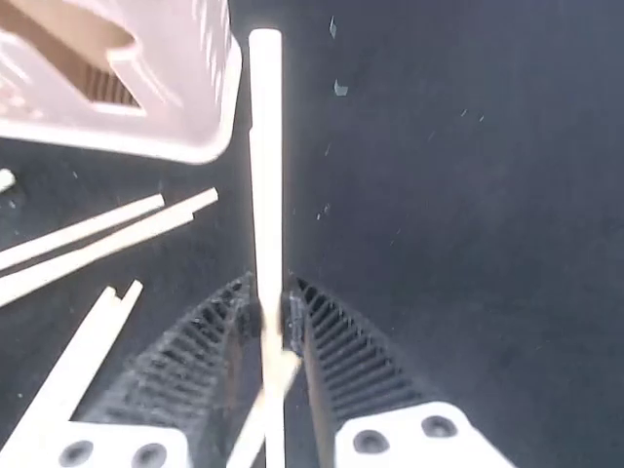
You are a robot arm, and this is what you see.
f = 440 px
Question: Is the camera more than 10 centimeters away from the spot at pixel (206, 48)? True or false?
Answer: true

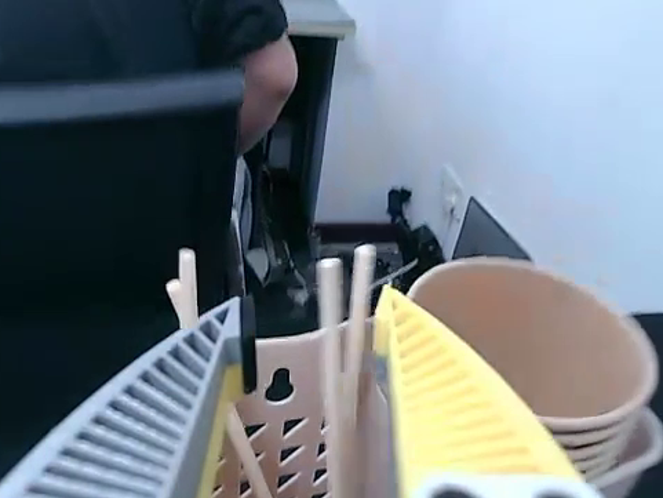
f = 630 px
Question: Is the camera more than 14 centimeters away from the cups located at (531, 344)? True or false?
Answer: true

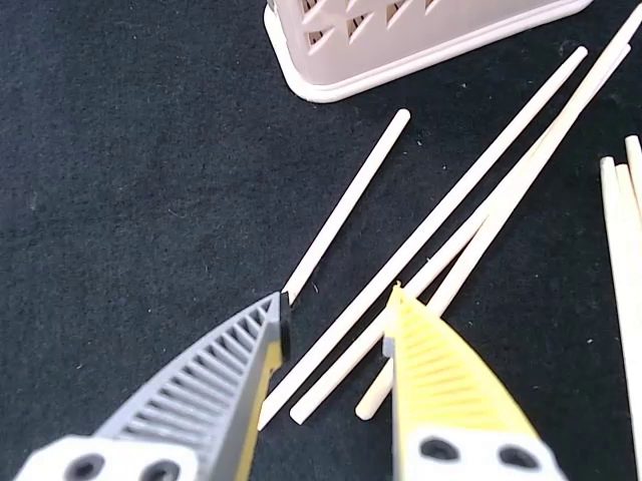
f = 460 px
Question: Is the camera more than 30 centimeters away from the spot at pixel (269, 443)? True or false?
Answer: false

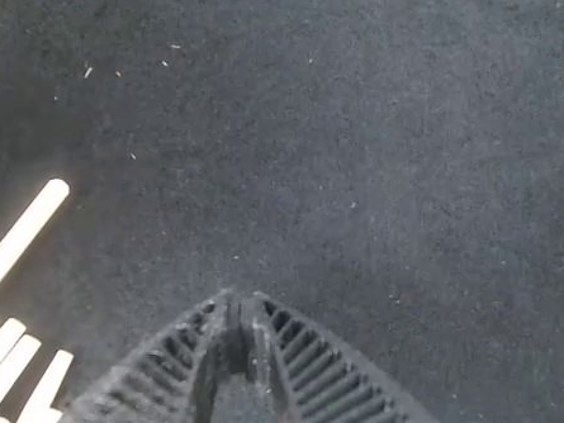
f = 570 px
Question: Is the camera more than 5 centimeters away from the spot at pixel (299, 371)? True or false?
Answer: true

